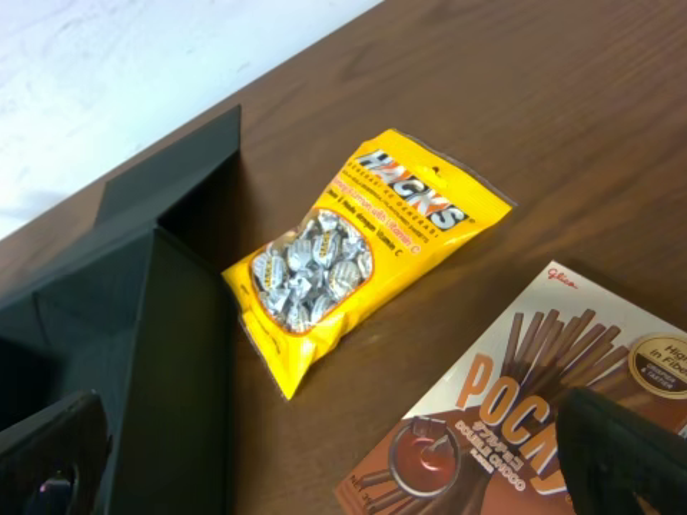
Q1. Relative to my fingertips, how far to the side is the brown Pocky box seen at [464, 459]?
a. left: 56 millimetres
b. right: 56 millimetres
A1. b

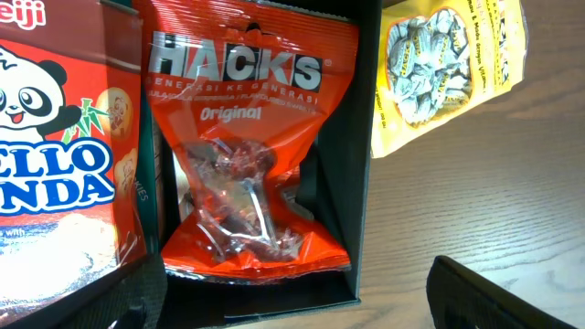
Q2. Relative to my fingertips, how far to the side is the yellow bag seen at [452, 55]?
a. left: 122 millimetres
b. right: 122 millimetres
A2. b

